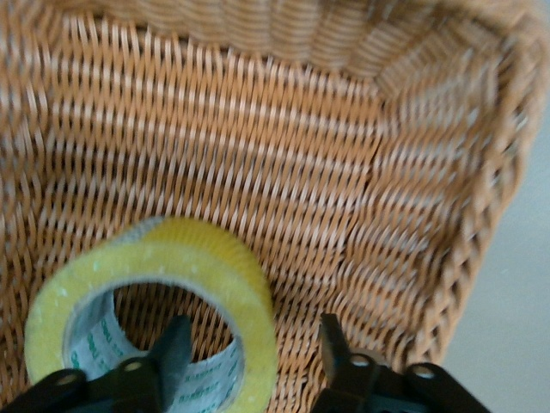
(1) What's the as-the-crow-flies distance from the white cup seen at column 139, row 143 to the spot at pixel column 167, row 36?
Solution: White cup not found
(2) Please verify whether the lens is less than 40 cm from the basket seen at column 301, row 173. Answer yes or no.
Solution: Yes
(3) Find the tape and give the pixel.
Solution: column 185, row 268
